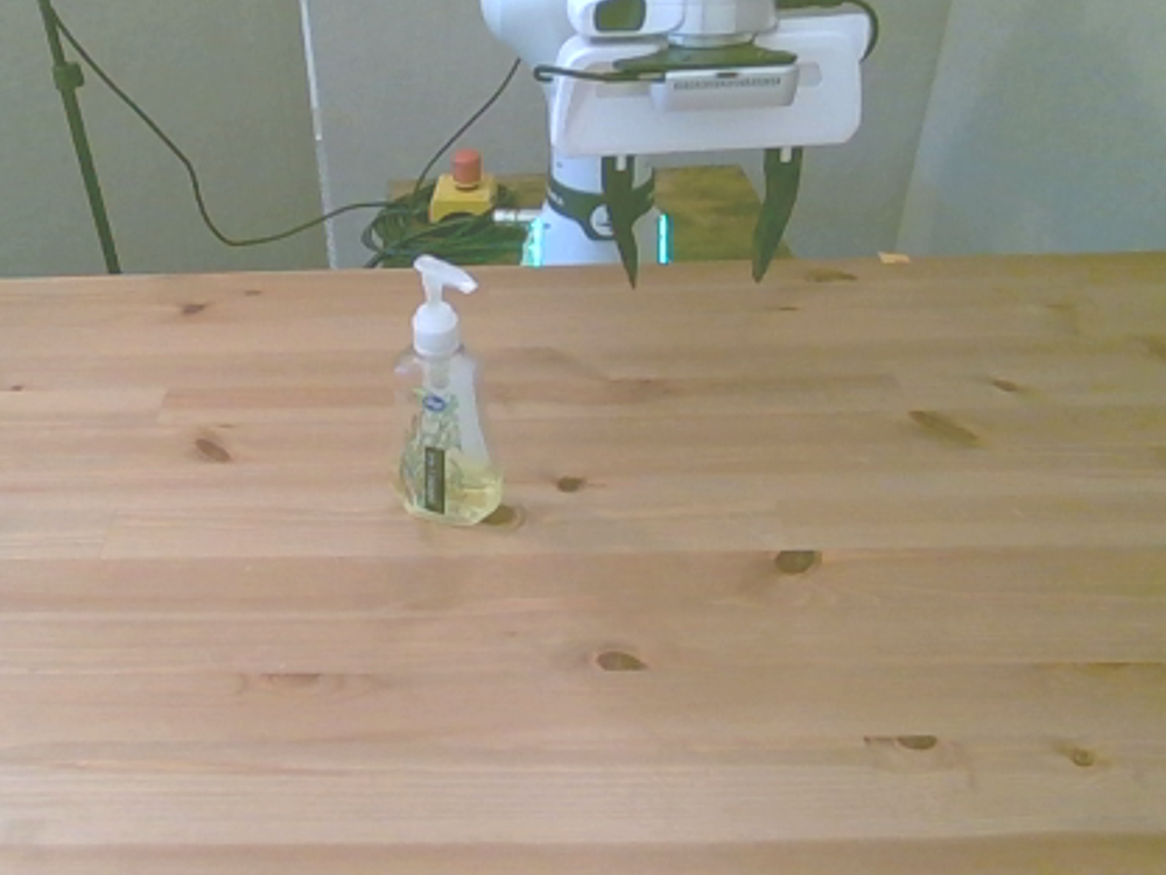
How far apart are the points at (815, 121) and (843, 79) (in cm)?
3.0
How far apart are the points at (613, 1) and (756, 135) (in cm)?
12.9
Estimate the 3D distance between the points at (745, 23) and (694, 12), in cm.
3.1
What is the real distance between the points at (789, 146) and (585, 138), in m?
0.132
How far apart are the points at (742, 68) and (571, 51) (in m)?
0.108
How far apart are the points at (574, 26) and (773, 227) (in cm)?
19.5
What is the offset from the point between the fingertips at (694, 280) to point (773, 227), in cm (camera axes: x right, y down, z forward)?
4.5, -3.4, -3.1
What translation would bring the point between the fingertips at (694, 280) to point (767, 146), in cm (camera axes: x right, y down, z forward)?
3.5, -8.4, -5.2
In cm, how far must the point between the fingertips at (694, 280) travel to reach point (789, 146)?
11.1
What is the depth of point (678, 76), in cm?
68.5
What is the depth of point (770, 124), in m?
0.693
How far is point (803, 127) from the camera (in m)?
0.692
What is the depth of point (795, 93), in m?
0.684
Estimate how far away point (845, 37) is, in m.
0.668
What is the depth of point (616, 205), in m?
0.728
